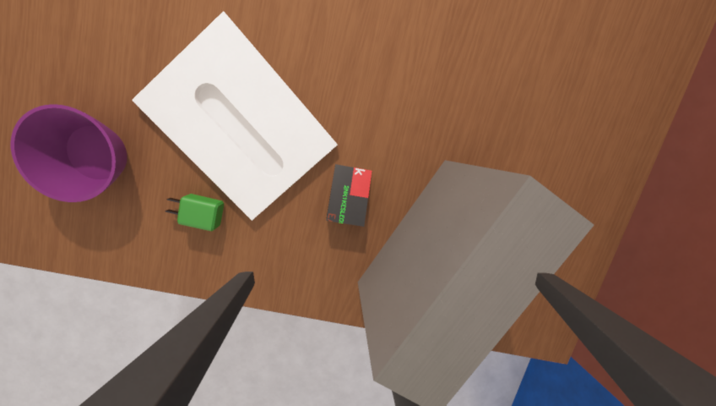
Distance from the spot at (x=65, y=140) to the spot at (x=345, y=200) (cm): 28
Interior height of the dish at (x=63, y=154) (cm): 4
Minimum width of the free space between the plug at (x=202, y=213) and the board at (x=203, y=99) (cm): 1
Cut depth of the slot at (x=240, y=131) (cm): 1
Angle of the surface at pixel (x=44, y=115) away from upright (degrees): 18
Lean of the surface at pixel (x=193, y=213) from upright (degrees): 90
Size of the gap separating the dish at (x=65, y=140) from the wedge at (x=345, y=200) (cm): 20
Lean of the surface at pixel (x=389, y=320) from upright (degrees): 0
